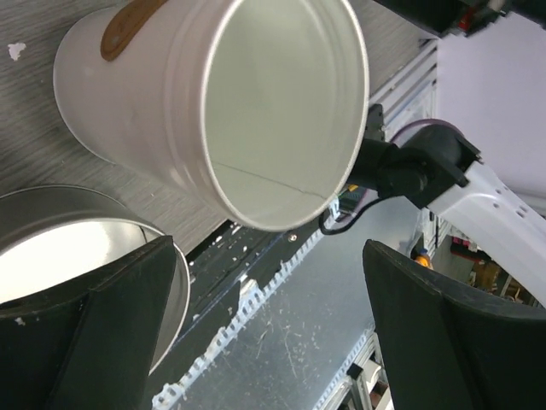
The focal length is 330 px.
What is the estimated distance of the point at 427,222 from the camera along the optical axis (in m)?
0.80

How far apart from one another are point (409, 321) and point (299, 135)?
0.12 m

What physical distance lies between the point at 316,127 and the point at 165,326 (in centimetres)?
17.9

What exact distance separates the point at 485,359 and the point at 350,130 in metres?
0.14

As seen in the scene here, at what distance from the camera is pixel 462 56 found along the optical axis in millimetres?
564

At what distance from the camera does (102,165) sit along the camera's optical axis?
9.18 inches

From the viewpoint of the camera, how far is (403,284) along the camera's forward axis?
4.08 inches

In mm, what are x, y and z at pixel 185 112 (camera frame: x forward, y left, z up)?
(110, 29, 31)

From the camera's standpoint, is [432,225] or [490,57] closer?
[490,57]

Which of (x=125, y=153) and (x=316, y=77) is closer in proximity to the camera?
(x=125, y=153)

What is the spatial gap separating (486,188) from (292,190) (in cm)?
25.5

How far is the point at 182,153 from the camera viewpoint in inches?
4.70

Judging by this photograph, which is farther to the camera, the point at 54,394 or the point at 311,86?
the point at 311,86

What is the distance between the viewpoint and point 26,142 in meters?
0.20

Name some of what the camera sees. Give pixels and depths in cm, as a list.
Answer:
- cup [257, 111]: 20.4 cm

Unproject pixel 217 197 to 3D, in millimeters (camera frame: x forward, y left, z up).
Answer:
(125, 21, 3)

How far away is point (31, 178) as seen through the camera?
0.672 feet

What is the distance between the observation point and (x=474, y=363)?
0.07 m
